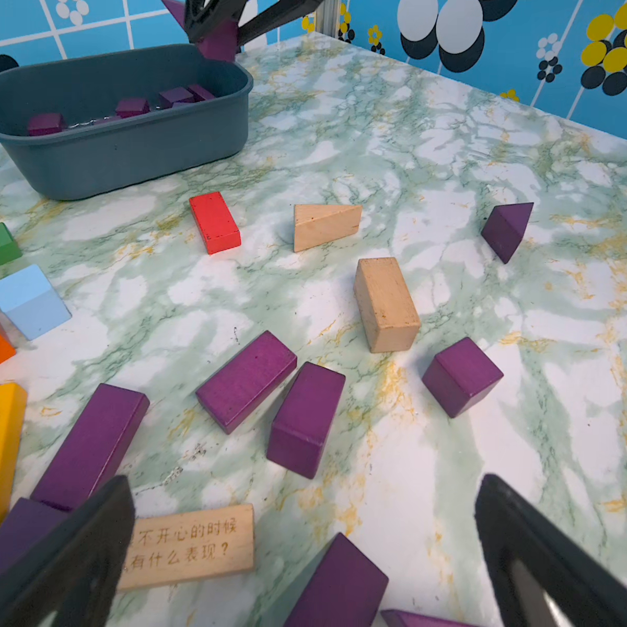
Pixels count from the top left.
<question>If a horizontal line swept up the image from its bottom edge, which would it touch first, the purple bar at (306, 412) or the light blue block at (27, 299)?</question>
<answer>the purple bar</answer>
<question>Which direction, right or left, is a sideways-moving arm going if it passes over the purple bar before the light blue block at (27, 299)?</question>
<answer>left</answer>
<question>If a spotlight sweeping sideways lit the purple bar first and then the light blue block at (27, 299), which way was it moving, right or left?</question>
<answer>left</answer>
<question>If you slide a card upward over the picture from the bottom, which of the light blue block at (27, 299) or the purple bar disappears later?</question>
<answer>the light blue block</answer>
